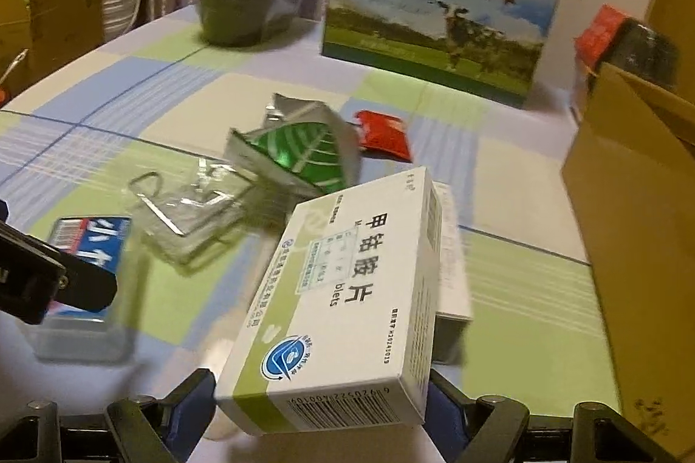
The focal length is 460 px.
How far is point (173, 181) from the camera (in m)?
0.325
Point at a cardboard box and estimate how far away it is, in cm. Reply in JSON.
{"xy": [332, 346], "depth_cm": 12.7}
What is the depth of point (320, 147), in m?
0.275
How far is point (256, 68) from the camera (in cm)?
49.5
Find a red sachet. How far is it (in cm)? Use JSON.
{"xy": [382, 132], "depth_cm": 38.4}
